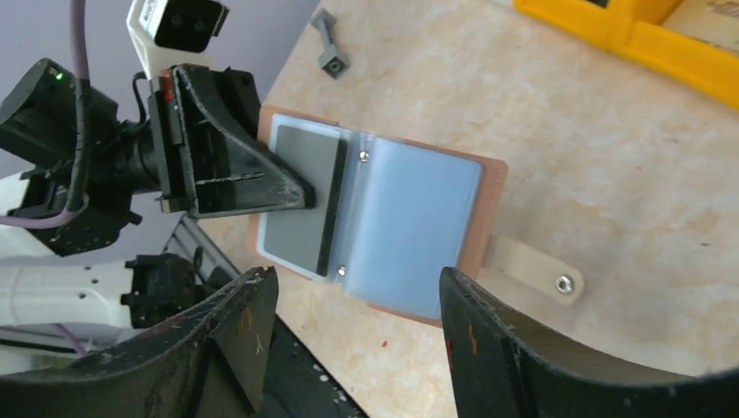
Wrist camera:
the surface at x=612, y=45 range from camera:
350 millimeters
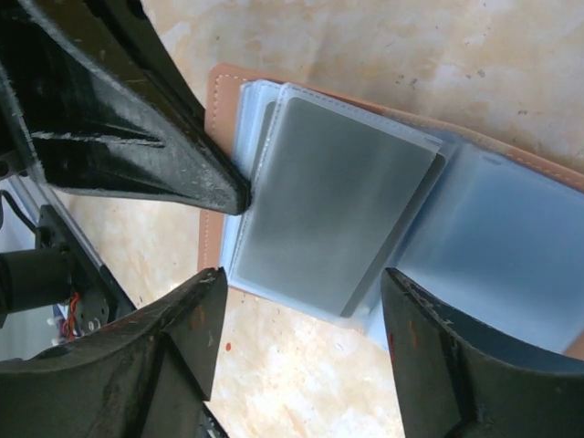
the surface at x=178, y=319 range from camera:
97 millimeters
